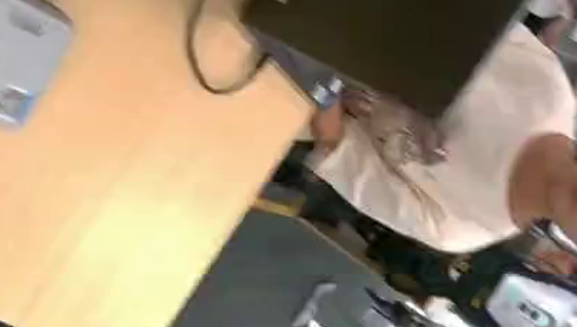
Camera-to-point at (x=125, y=274) range? A rough figure will do. Say it as you would aloud. Seven hundred six millimetres
In terms of distance from the camera, does the point at (x=529, y=244) exceed the point at (x=60, y=207)? Yes
Say the depth of the point at (x=415, y=215). A rough figure will do. Say it as you would aloud. One thousand ninety-six millimetres
Between the point at (x=60, y=207) and the point at (x=529, y=244), how far is it? A rough figure will do. Say it as you would aloud. Two thousand sixty-five millimetres
depth of the point at (x=513, y=290)
A rough figure will do. Say it as you would aloud. Two thousand one hundred twenty-nine millimetres
What's the range from the camera to the point at (x=454, y=135)? A rough figure will do. Say it as you would aloud. One thousand sixty-eight millimetres
